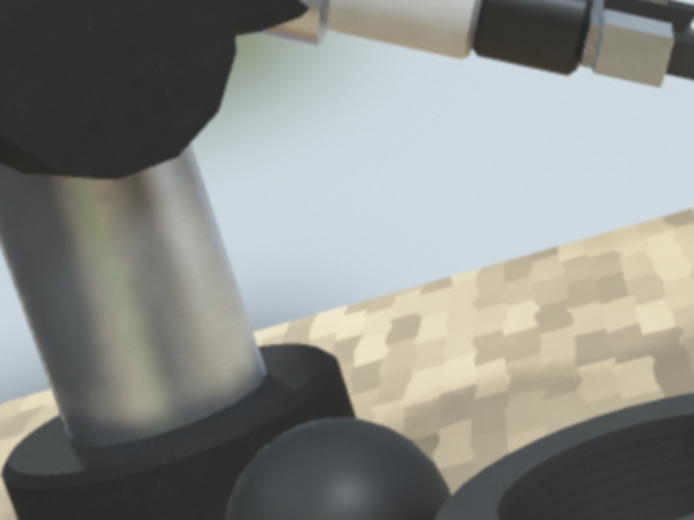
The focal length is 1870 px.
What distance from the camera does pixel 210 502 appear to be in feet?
2.227

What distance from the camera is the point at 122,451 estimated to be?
69.3cm

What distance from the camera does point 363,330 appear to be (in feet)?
3.008

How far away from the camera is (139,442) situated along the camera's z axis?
0.699m

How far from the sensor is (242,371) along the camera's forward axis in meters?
0.718

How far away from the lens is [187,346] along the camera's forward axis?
701 millimetres

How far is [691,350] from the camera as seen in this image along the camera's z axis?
71.8 cm
